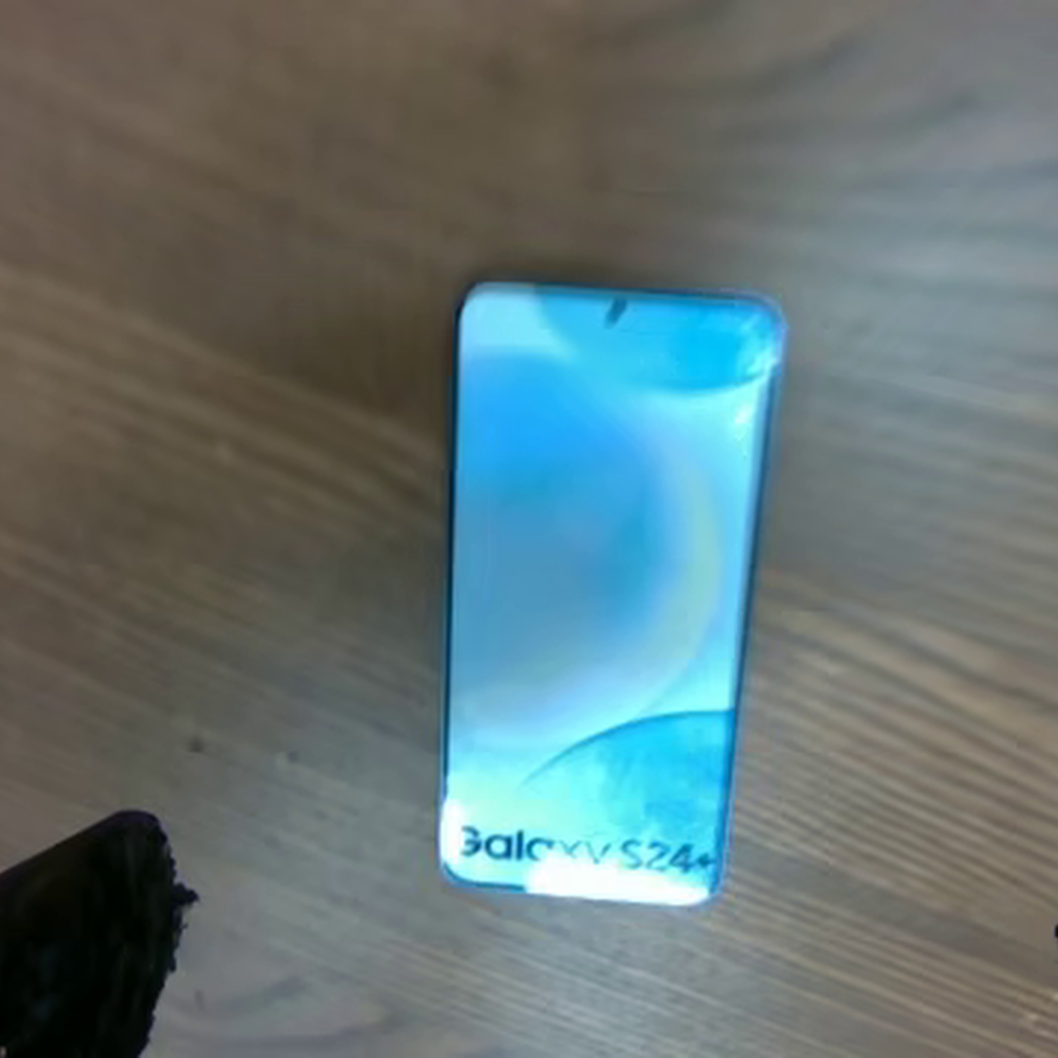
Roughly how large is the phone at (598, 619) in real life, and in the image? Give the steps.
Actual size ≈ 15.7 cm
Edge pixels: (578, 894), (624, 291)
Size in pixels = sqrt((624 - 578)^2 + (894 - 291)^2) = 605 px
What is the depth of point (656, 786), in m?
0.248
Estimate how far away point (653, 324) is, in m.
0.220
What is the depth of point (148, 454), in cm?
24.0
